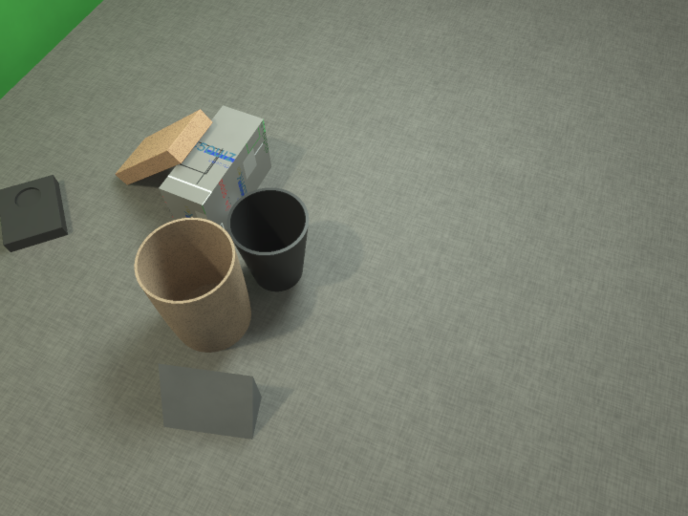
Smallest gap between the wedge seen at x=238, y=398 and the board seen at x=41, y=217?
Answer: 23 centimeters
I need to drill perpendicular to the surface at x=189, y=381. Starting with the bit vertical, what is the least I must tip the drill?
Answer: 56°
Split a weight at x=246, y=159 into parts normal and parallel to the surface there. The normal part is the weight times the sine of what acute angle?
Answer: 0°
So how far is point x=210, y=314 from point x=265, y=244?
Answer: 14 centimeters
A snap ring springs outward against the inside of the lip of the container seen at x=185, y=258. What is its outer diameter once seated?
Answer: 8 centimeters
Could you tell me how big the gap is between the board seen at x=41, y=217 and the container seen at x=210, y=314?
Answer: 16 centimeters
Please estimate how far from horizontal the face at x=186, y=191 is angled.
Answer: 0°
